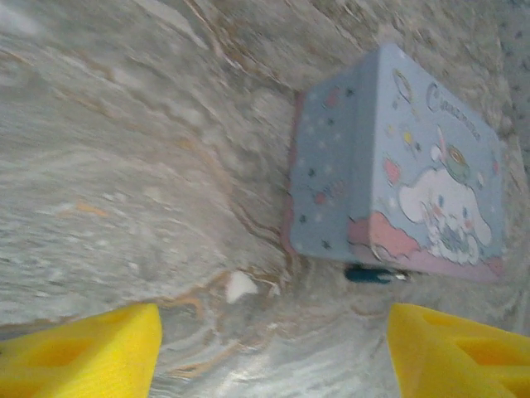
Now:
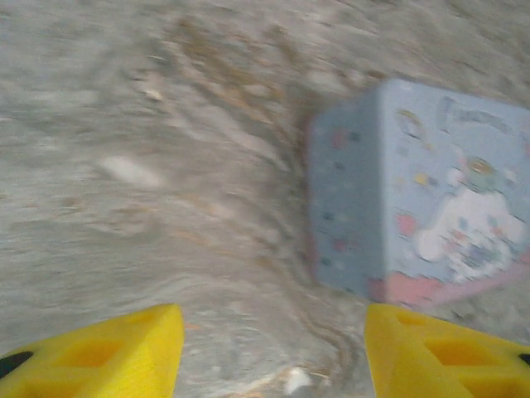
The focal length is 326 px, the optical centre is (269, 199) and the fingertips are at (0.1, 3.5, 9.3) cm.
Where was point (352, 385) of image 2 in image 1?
[305, 295]
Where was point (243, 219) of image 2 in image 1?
[157, 92]
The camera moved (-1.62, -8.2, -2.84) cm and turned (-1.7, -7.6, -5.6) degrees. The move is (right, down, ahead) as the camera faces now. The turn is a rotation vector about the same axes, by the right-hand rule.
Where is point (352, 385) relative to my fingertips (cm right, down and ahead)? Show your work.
In image 1: (305, 295)
Lens distortion: small
Without the rotation = (305, 295) rotated by (1.7, 7.6, 5.6) degrees = (340, 292)
Parallax in y = 292 - 385 = -93 px
Pixels from centre = 292 - 199 = 93 px
Depth = (focal length * move down - pixels from centre * move ahead) / parallax = (326 * (-8.2) - 93 * (-2.84)) / (-93) = (-2673.2 - (-264.12)) / (-93) = -2409.08 / (-93) = 25.9 cm
Right of the camera ~ 6.7 cm
Down from the camera ~ 14.9 cm
From the fingertips = (right, down, depth) - fingertips = (6.7, 14.9, 25.9) - (0.1, 3.5, 9.3) = (6.6, 11.4, 16.6) cm
Would closing now pinch that exact spot? no
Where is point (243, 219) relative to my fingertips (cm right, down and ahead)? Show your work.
In image 1: (157, 92)
Lens distortion: small
Without the rotation = (157, 92) rotated by (1.7, 7.6, 5.6) degrees = (214, 77)
Parallax in y = 77 - 219 = -142 px
Pixels from centre = 77 - 199 = -122 px
Depth = (focal length * move down - pixels from centre * move ahead) / parallax = (326 * (-8.2) - (-122) * (-2.84)) / (-142) = (-2673.2 - 346.48) / (-142) = -3019.68 / (-142) = 21.3 cm
Right of the camera = (x - centre x) * depth / focal length = (243 - 269) * 21.3 / 326 = -1.7 cm
Down from the camera = (y - centre y) * depth / focal length = (219 - 199) * 21.3 / 326 = 1.3 cm
From the fingertips = (right, down, depth) - fingertips = (-1.7, 1.3, 21.3) - (0.1, 3.5, 9.3) = (-1.8, -2.2, 12.0) cm
Would closing now pinch that exact spot? no
